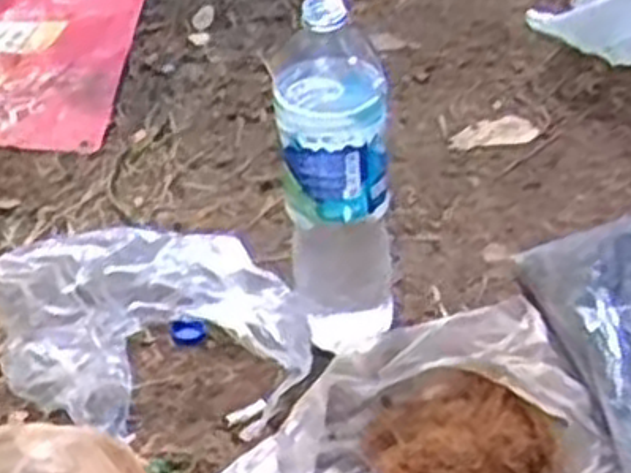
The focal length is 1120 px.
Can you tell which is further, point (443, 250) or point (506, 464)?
point (443, 250)

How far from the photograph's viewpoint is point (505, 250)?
1075 mm

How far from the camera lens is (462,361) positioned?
2.753 ft

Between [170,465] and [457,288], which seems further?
[457,288]

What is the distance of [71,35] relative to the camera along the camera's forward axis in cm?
142.1

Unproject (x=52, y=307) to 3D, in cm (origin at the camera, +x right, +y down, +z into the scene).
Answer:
(-21.8, 5.9, 91.5)

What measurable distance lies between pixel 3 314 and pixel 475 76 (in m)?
0.627

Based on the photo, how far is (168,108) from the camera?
128.8cm

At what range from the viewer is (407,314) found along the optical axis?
1.025m

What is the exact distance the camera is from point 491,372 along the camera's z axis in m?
0.836

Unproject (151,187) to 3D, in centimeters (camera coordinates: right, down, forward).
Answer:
(-17.4, -5.2, 118.0)

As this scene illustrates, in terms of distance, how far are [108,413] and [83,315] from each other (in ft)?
0.272

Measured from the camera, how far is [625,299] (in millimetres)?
857

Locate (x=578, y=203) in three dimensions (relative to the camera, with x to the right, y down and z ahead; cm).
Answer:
(25.9, -3.2, 113.1)

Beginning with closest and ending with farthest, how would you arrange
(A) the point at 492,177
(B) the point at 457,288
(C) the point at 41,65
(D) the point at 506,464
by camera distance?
(D) the point at 506,464 → (B) the point at 457,288 → (A) the point at 492,177 → (C) the point at 41,65

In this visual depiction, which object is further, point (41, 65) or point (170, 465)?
point (41, 65)

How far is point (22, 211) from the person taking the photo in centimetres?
113.7

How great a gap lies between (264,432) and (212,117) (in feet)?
1.562

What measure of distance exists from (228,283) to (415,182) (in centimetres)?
27.6

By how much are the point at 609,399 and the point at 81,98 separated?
73.1 cm

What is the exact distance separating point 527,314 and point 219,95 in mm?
500

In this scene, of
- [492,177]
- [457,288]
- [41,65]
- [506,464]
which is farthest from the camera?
[41,65]

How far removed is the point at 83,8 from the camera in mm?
1477
